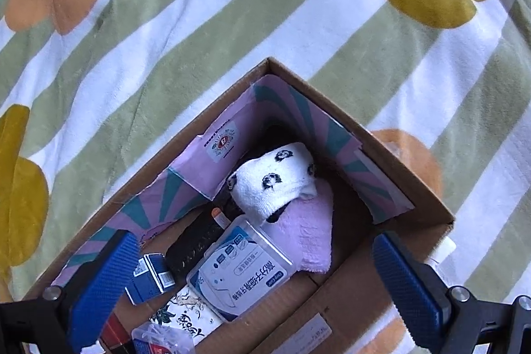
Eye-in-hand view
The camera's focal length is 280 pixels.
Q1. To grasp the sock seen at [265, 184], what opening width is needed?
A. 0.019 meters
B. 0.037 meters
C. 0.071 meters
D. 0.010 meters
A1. B.

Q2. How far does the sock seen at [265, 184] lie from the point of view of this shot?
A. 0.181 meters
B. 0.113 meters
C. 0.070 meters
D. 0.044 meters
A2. A.

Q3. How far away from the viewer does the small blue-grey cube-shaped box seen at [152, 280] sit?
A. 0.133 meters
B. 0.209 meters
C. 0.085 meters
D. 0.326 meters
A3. B.

